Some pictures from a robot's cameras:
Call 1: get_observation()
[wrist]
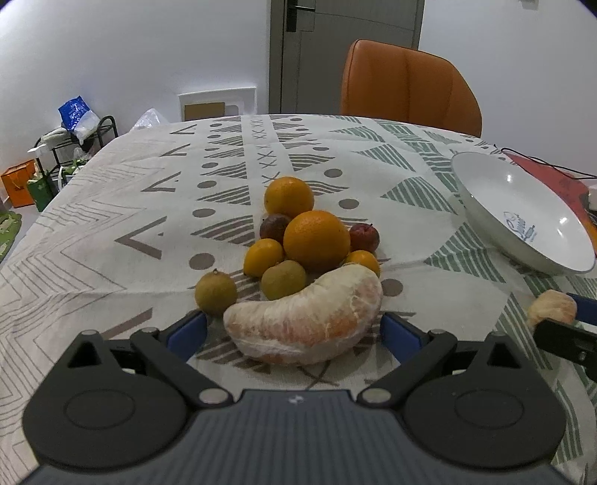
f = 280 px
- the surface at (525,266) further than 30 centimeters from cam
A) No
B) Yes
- A) No
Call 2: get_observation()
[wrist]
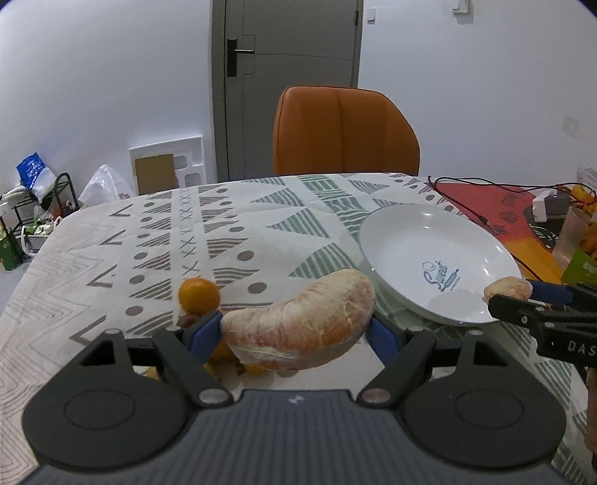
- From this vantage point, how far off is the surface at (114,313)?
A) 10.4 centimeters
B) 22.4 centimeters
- B) 22.4 centimeters
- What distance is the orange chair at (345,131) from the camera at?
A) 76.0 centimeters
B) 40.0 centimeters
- A) 76.0 centimeters
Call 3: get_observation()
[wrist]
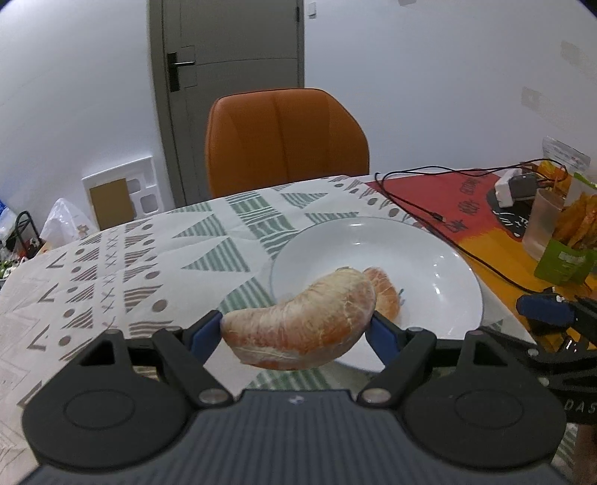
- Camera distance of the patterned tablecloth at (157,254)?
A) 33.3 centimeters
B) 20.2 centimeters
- A) 33.3 centimeters
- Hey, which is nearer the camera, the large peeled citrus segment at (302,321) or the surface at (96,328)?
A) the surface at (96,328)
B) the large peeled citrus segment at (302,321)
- B) the large peeled citrus segment at (302,321)
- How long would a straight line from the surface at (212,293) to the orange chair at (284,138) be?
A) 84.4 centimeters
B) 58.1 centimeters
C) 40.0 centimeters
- B) 58.1 centimeters
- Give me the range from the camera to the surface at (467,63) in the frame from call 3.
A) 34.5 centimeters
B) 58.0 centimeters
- B) 58.0 centimeters
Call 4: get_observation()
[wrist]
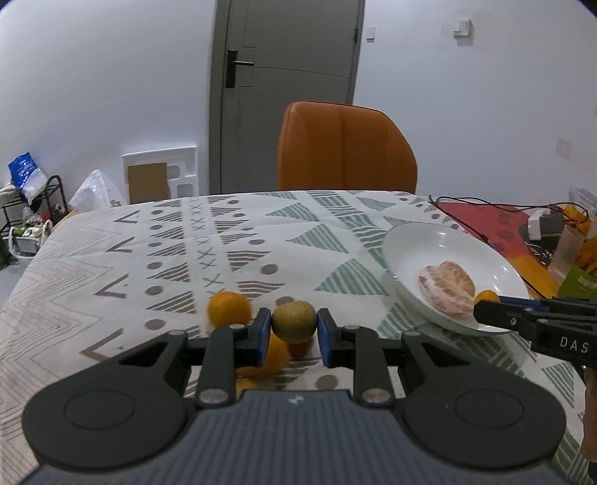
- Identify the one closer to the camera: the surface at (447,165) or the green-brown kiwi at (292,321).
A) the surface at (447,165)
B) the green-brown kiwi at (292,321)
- B) the green-brown kiwi at (292,321)
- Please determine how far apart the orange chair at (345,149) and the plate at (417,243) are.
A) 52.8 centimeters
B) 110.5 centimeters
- A) 52.8 centimeters
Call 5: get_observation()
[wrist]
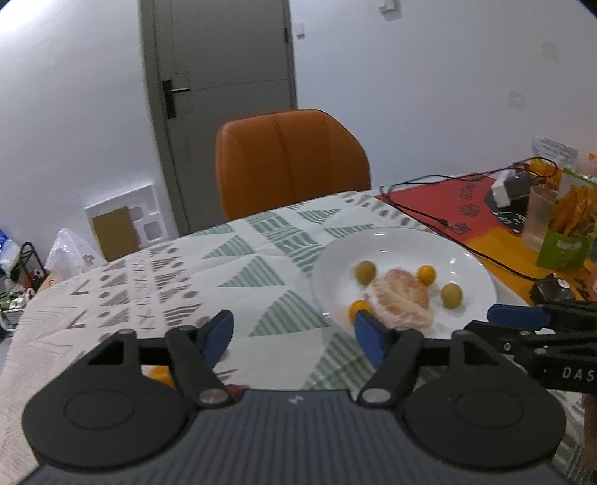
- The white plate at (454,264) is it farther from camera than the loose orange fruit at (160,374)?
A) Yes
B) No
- A) Yes
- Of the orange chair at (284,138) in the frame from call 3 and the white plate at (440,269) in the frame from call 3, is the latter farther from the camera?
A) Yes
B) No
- B) No
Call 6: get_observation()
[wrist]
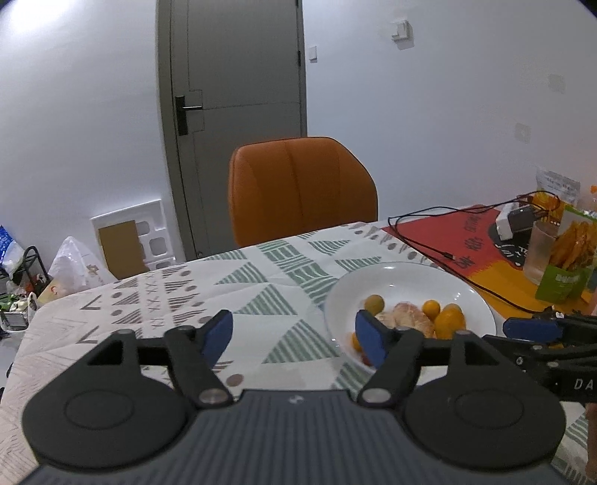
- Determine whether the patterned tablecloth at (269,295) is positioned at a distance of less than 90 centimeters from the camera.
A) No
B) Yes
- B) Yes
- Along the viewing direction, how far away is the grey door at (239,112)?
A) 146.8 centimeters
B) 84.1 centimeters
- A) 146.8 centimeters
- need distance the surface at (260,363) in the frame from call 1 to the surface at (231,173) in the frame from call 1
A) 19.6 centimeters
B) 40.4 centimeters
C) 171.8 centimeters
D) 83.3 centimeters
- A) 19.6 centimeters
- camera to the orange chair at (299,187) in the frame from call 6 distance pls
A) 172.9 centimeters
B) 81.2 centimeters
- B) 81.2 centimeters
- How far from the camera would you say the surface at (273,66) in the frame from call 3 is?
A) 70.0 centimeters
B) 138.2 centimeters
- B) 138.2 centimeters
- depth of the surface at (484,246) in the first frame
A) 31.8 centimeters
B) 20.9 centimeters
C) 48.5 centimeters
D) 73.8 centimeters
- B) 20.9 centimeters
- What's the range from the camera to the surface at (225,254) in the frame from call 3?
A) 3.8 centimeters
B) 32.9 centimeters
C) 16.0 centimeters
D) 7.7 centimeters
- B) 32.9 centimeters
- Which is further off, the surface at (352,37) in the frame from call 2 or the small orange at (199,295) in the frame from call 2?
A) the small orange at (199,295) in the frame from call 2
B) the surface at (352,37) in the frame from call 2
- B) the surface at (352,37) in the frame from call 2
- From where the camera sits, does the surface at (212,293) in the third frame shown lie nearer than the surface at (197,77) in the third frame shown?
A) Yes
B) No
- A) Yes
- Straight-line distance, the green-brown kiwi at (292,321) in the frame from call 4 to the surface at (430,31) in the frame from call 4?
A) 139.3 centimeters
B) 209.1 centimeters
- A) 139.3 centimeters
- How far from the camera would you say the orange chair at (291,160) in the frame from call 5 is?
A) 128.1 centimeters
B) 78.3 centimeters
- B) 78.3 centimeters
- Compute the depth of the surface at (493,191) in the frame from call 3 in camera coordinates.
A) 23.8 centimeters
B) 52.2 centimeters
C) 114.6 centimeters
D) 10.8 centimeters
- B) 52.2 centimeters
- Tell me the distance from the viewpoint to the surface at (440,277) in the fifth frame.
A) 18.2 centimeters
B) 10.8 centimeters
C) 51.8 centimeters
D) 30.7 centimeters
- D) 30.7 centimeters
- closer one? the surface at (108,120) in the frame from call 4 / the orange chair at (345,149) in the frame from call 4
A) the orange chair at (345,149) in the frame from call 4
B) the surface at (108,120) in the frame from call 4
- A) the orange chair at (345,149) in the frame from call 4
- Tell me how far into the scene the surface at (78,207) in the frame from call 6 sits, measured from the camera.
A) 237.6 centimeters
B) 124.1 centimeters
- B) 124.1 centimeters
